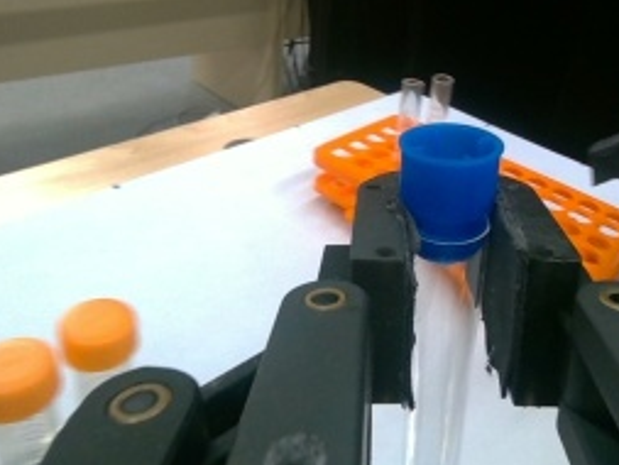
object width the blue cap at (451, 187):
2 cm
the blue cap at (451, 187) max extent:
3 cm
